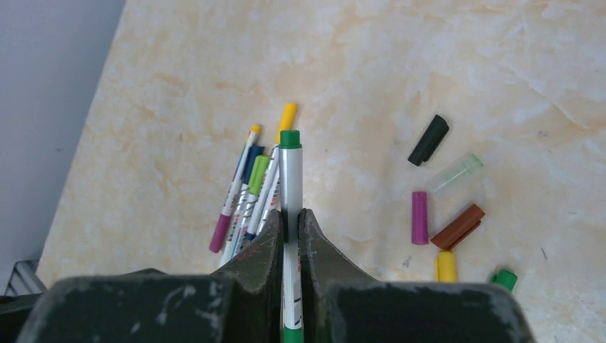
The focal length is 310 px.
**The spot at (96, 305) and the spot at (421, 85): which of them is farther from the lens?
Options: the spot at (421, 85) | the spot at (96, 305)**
the spot at (421, 85)

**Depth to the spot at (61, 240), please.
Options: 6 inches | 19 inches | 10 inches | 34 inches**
19 inches

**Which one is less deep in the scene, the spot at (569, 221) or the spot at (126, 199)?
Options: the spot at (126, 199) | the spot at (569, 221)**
the spot at (569, 221)

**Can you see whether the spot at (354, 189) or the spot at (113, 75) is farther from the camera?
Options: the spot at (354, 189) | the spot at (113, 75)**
the spot at (113, 75)

